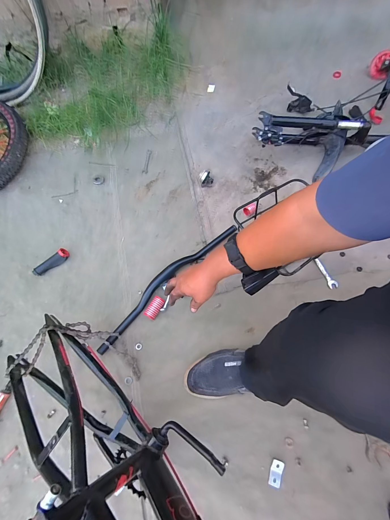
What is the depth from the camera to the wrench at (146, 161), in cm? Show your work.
Edge pixels: (150, 150), (144, 174)
Physical span across the line of sight ≈ 9.5 cm
Span in pixels = √((150 - 144)² + (174 - 150)²) = 25 px
Focal length ≈ 230 px
Distance from the camera = focal length × physical span / span in pixels = 230 × 9.5 / 25 = 87.4 cm
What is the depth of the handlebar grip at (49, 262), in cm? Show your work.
Edge pixels: (36, 275), (68, 251)
Physical span across the line of sight ≈ 12.4 cm
Span in pixels = √((68 - 36)² + (275 - 251)²) = 40 px
Distance from the camera = focal length × physical span / span in pixels = 230 × 12.4 / 40 = 71.3 cm
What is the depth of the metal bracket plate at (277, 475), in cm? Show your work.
Edge pixels: (279, 460), (273, 487)
Physical span across the line of sight ≈ 6.3 cm
Span in pixels = √((279 - 273)² + (487 - 460)²) = 28 px
Distance from the camera = focal length × physical span / span in pixels = 230 × 6.3 / 28 = 51.8 cm
